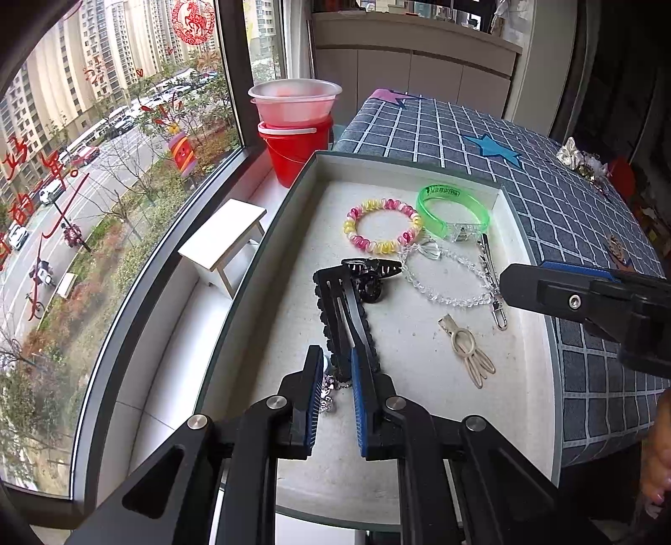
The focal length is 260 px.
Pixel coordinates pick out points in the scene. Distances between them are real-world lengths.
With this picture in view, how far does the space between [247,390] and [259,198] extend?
1.15 meters

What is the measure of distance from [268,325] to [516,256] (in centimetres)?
21.1

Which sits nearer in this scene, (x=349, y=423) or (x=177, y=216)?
(x=349, y=423)

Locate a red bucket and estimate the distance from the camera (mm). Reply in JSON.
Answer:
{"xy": [294, 147], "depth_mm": 940}

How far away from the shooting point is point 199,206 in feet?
2.72

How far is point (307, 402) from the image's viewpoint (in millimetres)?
79

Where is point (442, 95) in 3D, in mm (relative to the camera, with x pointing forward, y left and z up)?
(1058, -574, 1055)

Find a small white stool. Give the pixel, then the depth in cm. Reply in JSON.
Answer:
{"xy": [222, 239], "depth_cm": 72.6}

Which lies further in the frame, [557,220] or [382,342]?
[557,220]

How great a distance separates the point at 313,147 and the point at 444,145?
0.78 meters

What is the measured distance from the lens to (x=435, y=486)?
4.4cm

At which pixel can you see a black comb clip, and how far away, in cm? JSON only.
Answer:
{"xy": [344, 310], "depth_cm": 16.5}

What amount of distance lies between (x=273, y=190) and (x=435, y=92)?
3.449ft

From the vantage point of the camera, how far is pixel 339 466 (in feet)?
0.39

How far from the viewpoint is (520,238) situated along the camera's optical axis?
0.603ft

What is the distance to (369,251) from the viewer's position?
0.20 meters

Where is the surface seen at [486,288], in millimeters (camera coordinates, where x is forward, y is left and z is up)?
(182, -117, -1)

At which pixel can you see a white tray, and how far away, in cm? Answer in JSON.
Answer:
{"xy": [510, 381], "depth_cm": 14.2}

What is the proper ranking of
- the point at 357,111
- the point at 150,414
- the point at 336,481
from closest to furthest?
1. the point at 336,481
2. the point at 150,414
3. the point at 357,111

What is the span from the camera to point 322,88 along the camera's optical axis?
3.026 ft

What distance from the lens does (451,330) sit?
0.517 ft
